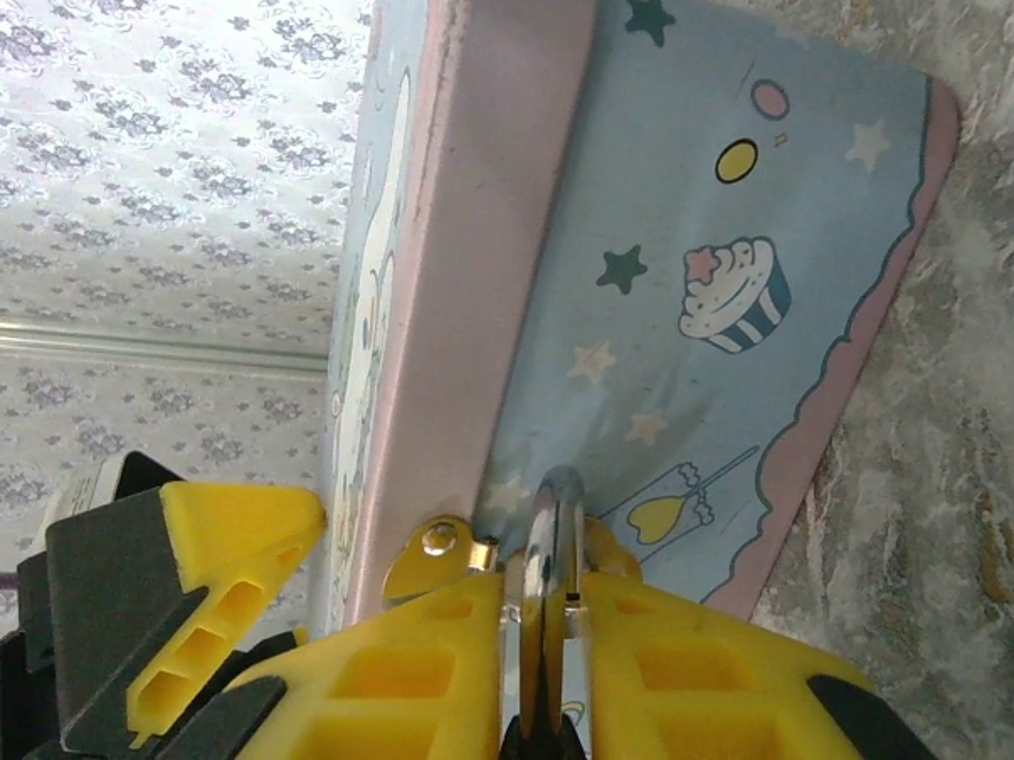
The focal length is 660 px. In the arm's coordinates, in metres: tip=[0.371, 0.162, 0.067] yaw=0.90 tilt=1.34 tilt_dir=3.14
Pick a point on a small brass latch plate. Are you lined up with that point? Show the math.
Small brass latch plate: at (439, 540)
Where the gripper would land if lowered straight down: (815, 607)
Gap right in the picture ≈ -0.005 m
Gap up in the picture ≈ 0.008 m
Picture right, in the arm's axes = (cos(yaw), sin(yaw)) = (cos(0.90), sin(0.90)) = (0.622, 0.783)
Picture up, in the arm's axes = (-sin(yaw), cos(yaw)) = (-0.783, 0.622)
Move = gap right · picture right + gap up · picture up = -0.005 · (0.622, 0.783) + 0.008 · (-0.783, 0.622) = (-0.009, 0.001) m
Goal = tip + move = (0.371, 0.162) + (-0.009, 0.001) = (0.362, 0.163) m
Length of the move = √((-0.009)² + 0.001²) = 0.009 m
Lined up (within 0.02 m)? 0.009 < 0.02, so yes
